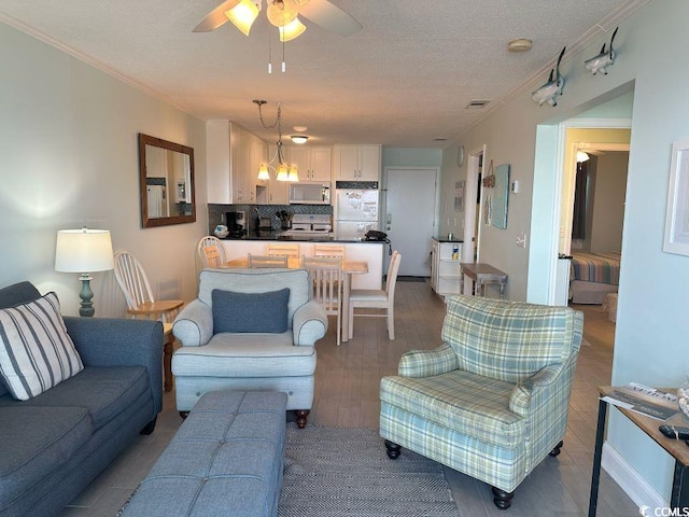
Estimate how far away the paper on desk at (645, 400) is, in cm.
161.4
